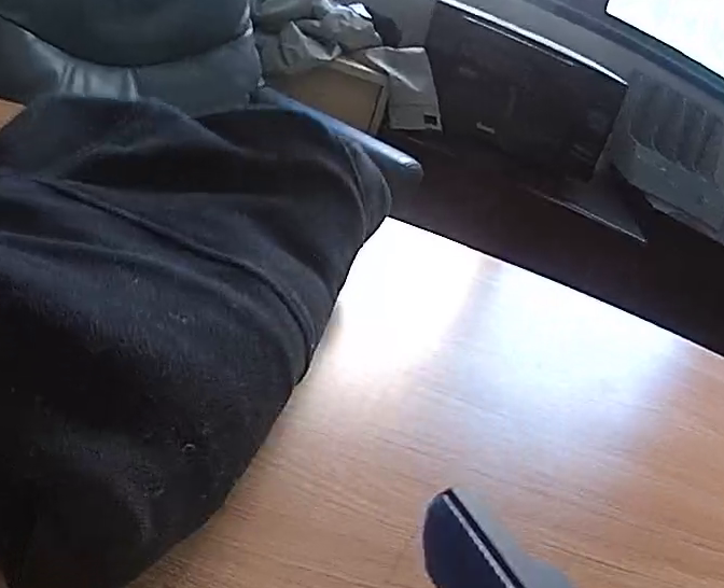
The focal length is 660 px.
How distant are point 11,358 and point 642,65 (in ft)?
6.599

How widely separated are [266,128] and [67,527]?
321 mm

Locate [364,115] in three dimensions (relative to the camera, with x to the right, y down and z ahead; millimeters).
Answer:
(17, -398, 1466)

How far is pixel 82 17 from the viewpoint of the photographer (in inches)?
38.85

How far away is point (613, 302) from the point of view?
5.437ft

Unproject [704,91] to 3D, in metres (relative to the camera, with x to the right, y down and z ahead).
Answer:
(1.119, -0.606, 1.825)

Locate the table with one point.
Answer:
(515, 430)

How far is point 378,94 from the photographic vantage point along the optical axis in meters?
1.450

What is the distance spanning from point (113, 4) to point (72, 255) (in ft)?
3.066

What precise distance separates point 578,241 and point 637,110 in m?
0.559

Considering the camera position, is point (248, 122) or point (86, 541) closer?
point (86, 541)

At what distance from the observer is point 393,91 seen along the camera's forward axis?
1.473 m

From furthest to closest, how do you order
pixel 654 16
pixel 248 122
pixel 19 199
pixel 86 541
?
pixel 654 16
pixel 248 122
pixel 19 199
pixel 86 541

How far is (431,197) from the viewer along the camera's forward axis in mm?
1525

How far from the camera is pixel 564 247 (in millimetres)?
1573

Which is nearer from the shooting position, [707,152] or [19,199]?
[19,199]

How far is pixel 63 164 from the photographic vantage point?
38.3 centimetres

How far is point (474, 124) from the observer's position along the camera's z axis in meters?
1.547
